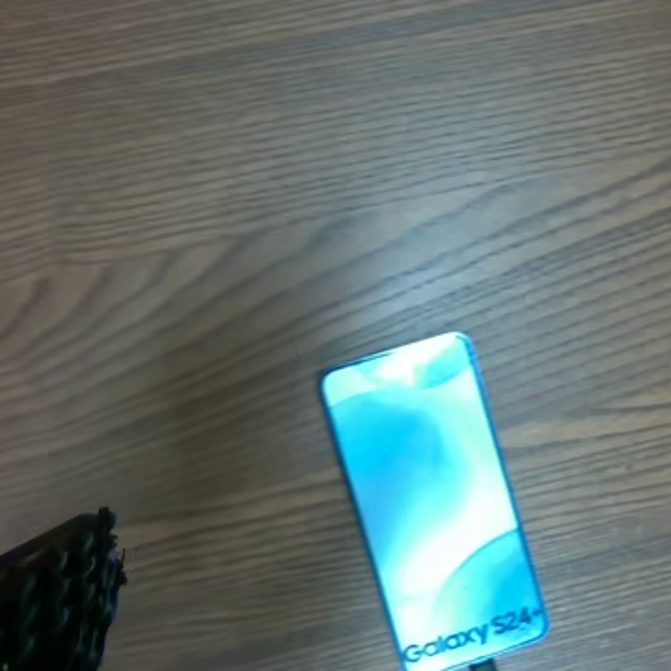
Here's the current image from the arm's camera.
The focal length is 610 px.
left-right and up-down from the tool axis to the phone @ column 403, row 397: Left by 0.1 inches / down by 3.2 inches.
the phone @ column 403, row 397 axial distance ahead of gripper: 7.0 inches.
